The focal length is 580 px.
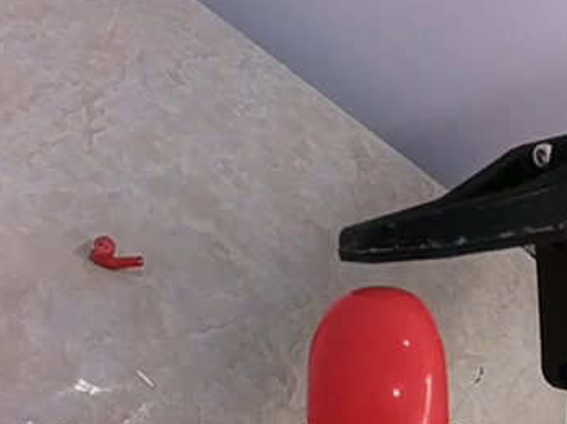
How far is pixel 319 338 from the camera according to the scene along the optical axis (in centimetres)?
8.0

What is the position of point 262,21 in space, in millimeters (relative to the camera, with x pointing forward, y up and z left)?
(751, 256, 33)

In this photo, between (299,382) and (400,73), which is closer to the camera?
(299,382)

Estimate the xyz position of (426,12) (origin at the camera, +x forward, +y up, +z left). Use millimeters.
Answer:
(649, 241, -169)

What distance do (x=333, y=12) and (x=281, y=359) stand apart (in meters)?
0.499

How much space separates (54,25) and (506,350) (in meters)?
0.504

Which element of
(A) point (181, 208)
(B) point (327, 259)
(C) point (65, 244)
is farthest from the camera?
(B) point (327, 259)

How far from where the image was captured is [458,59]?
654mm

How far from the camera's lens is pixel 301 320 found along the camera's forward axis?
38.1 cm

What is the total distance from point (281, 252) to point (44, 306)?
184mm

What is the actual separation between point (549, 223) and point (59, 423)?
242 mm

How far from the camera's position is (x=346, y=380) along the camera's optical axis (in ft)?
0.236

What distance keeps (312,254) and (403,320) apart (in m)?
0.363

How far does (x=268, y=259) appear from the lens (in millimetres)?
411

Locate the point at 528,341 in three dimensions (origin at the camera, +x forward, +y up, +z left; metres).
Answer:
(0.487, -0.123, -0.222)

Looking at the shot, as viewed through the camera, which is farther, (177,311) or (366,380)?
(177,311)

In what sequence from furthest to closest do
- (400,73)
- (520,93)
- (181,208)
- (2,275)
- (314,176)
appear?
(400,73)
(520,93)
(314,176)
(181,208)
(2,275)

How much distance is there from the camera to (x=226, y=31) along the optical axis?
66.3 centimetres

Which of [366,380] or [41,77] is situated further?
[41,77]

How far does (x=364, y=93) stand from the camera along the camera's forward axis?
2.376 feet

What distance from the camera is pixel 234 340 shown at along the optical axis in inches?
13.48

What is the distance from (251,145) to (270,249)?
4.92 inches

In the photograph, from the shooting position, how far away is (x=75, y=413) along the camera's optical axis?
10.20 inches
